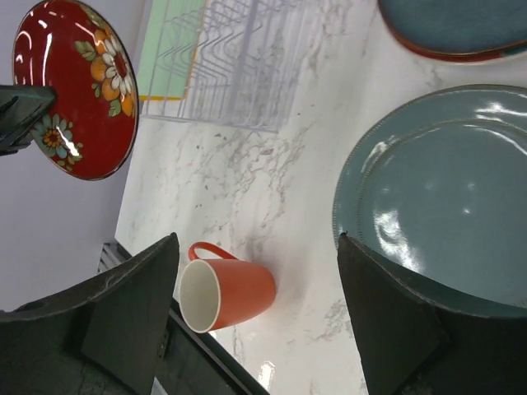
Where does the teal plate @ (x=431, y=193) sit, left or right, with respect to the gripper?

Right.

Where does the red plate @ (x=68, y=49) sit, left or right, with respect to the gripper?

Left.

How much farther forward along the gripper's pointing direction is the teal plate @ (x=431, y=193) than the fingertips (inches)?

4.3 inches ahead.

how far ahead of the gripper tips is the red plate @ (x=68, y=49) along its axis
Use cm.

21.7 centimetres ahead.

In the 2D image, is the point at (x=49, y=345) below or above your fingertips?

The point at (x=49, y=345) appears below the fingertips in the 2D image.

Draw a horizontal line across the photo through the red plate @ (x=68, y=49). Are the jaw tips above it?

No.

